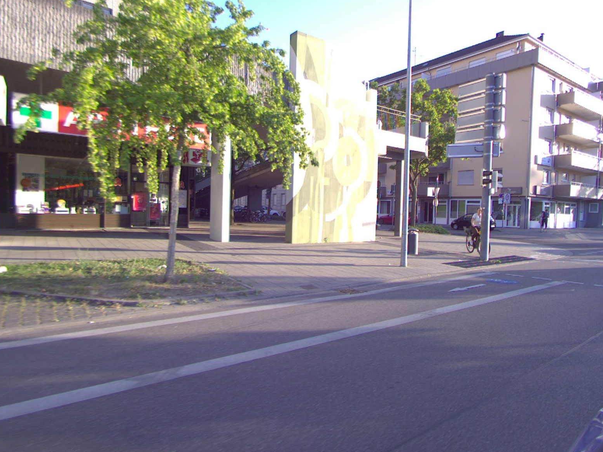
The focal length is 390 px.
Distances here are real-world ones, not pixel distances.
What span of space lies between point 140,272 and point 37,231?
9.54m

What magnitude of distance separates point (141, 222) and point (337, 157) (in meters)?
12.3

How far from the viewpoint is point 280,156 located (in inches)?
277

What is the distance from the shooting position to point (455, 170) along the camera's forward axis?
3969cm

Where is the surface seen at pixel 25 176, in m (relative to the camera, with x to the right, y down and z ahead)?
(-11.44, -1.99, 16.01)

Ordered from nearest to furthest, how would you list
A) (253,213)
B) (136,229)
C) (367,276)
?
(367,276) < (136,229) < (253,213)

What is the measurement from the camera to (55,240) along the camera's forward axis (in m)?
12.8

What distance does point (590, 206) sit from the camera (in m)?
41.6

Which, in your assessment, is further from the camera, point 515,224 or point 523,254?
point 515,224

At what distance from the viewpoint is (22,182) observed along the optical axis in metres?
15.8

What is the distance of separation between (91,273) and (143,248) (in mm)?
3445

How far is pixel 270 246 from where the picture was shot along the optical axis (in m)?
13.7

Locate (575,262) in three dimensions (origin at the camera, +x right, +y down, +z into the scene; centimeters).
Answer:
(921, 117, 1295)

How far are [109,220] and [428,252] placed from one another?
1399 centimetres

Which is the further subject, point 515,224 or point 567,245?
point 515,224

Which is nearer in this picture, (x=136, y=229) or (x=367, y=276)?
(x=367, y=276)

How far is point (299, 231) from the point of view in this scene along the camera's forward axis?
51.6 feet

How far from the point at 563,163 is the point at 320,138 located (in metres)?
32.1

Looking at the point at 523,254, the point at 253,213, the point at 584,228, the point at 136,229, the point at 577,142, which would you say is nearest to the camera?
the point at 523,254

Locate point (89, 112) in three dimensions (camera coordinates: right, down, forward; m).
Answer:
(-3.12, -1.61, 5.66)

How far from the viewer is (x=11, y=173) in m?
15.6

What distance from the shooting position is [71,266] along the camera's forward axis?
877 cm

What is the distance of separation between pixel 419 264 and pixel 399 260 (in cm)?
72
